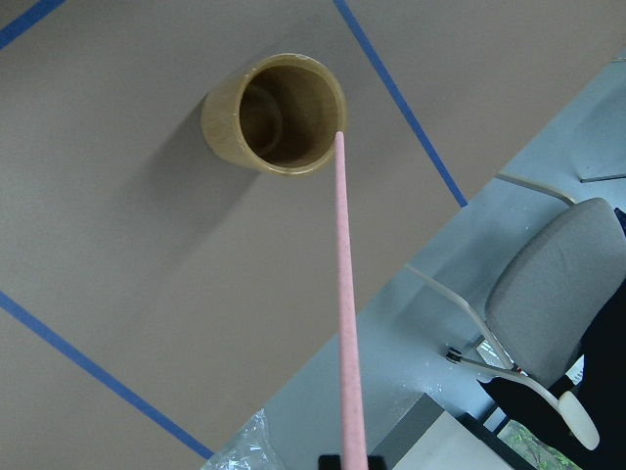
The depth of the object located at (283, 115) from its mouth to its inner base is 5.0 inches.
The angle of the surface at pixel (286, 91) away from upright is 1 deg.
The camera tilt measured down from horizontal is 65 deg.
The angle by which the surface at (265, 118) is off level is 2 deg.
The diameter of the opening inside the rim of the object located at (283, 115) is 3.0 inches.
